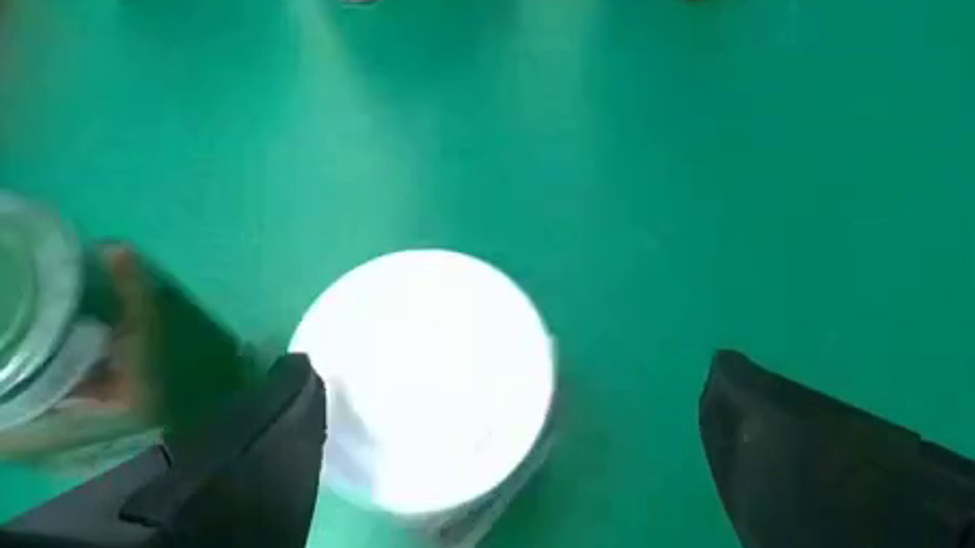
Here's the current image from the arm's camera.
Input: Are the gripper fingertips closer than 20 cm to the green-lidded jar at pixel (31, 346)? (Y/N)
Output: Y
